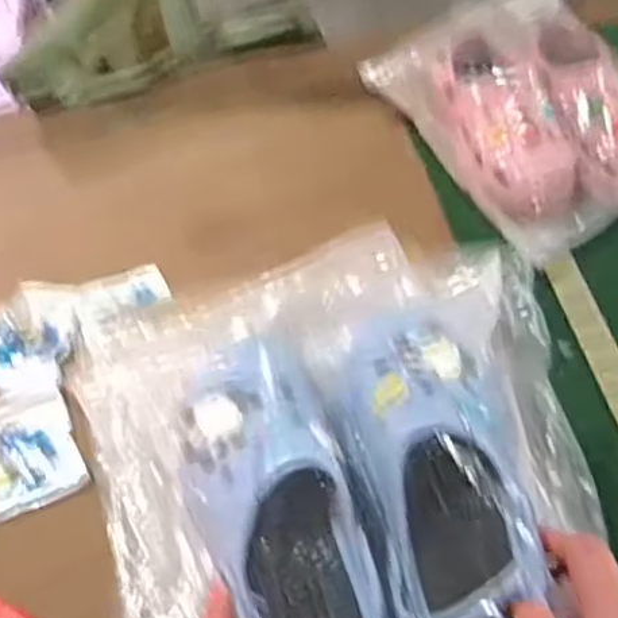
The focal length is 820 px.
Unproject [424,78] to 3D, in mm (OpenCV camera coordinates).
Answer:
(145, -285, 1108)

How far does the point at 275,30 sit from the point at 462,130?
34.8 cm

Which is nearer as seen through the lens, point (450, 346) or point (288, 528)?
point (288, 528)

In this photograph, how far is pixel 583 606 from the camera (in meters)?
0.509

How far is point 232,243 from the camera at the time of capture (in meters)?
1.292

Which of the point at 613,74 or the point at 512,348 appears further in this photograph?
the point at 613,74

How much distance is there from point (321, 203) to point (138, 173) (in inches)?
10.94

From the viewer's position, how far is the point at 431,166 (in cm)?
113.9

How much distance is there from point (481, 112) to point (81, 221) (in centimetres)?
58.6

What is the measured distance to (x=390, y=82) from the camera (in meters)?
1.123

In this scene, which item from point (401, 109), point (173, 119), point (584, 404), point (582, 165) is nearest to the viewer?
point (584, 404)

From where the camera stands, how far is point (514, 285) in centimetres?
65.0

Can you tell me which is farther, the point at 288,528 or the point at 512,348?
the point at 512,348

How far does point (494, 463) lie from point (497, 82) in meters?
0.678

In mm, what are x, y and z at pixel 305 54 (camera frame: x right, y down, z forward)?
(-7, -363, 1273)

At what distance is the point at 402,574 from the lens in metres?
0.493

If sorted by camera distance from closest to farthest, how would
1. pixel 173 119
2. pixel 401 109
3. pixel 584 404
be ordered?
pixel 584 404 < pixel 401 109 < pixel 173 119

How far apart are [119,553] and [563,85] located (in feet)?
2.552

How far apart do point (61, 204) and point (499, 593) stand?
94.9 cm

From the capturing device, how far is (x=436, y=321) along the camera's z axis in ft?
1.930

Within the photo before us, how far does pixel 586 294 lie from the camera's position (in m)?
1.008

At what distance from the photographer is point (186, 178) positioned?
1273 millimetres

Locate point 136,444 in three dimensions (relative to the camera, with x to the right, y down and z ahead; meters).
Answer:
(-0.131, 0.103, 0.611)
